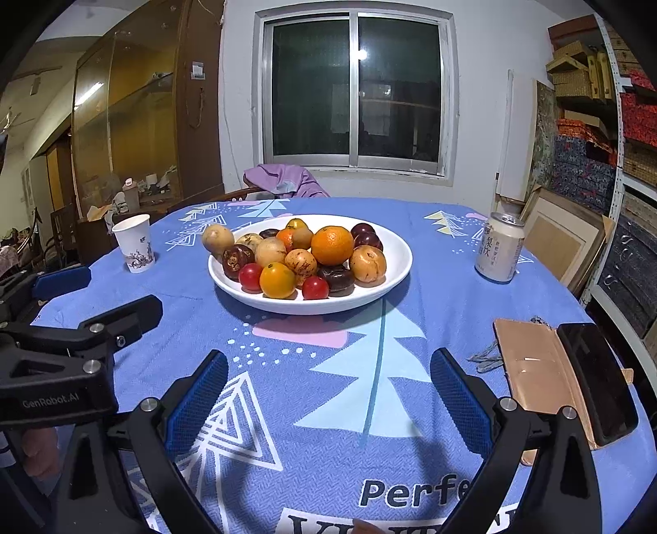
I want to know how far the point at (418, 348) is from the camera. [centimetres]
21.5 cm or so.
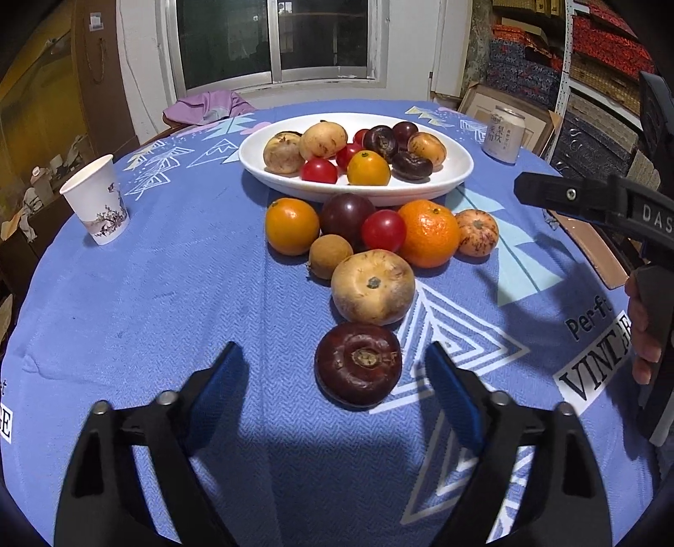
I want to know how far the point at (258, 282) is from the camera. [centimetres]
16.7 cm or so.
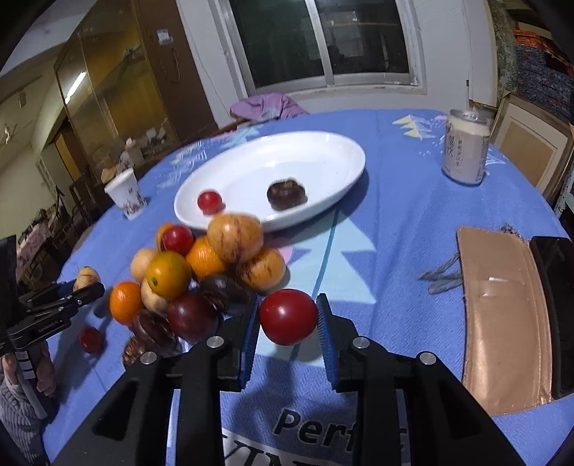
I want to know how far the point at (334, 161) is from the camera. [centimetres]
30.6 cm or so.
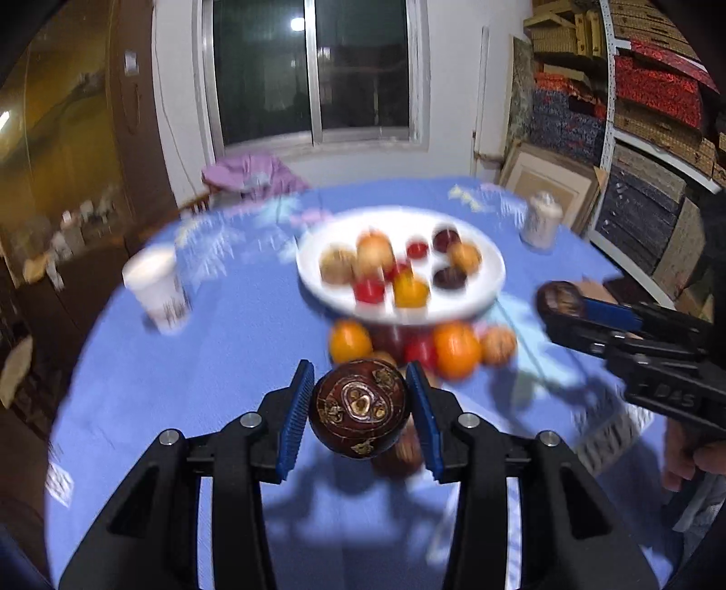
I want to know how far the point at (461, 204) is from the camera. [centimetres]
54.5 cm or so.
